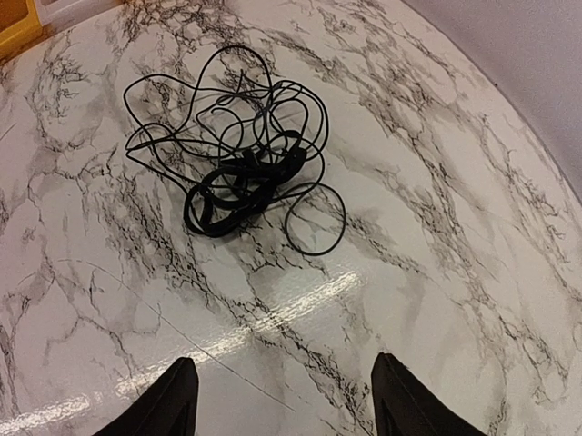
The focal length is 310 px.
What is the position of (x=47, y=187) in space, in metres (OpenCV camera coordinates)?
(-0.215, -0.026, 0.230)

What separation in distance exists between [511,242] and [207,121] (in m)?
0.306

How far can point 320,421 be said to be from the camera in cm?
18.0

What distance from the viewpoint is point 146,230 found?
223 millimetres

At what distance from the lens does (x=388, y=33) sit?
34.9 centimetres

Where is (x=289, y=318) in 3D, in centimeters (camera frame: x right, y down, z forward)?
(0.4, 7.0, 20.7)

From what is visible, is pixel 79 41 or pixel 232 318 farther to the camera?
pixel 79 41

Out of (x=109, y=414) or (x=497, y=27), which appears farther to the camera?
(x=497, y=27)

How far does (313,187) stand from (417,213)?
3.59 inches

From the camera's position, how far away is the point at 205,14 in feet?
1.107

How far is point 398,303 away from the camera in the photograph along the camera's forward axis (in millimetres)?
216

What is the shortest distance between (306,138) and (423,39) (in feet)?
0.855

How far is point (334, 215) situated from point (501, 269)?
16.4 centimetres

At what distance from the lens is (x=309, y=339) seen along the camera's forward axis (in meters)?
0.203

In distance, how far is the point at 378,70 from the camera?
313 mm

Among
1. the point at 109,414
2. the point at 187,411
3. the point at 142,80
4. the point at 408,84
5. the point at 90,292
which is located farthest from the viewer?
the point at 408,84

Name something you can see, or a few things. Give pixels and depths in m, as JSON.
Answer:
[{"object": "denser knot", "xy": [241, 186], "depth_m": 0.240}]

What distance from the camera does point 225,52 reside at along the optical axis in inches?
12.06
